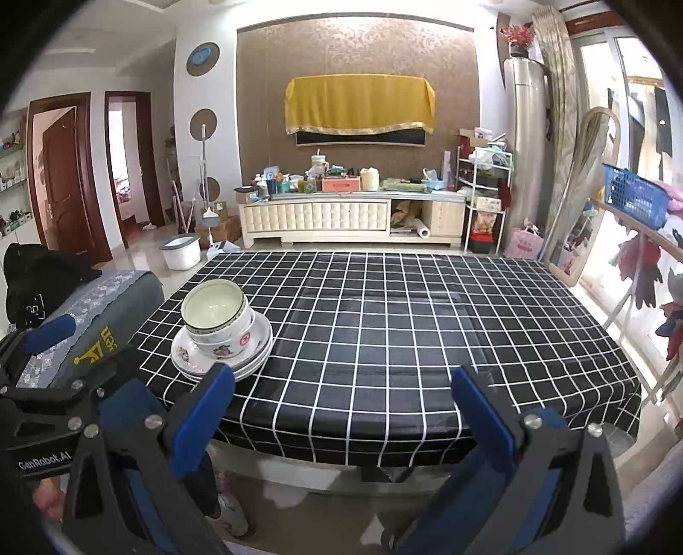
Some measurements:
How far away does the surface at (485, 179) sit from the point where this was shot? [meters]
1.585 meters.
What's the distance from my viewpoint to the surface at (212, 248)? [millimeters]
1828 millimeters.
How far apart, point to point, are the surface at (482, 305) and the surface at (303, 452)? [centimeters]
48.1 centimeters.
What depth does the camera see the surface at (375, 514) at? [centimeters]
45.9 centimeters.
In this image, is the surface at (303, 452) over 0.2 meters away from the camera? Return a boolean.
True
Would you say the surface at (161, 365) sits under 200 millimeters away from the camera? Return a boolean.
False
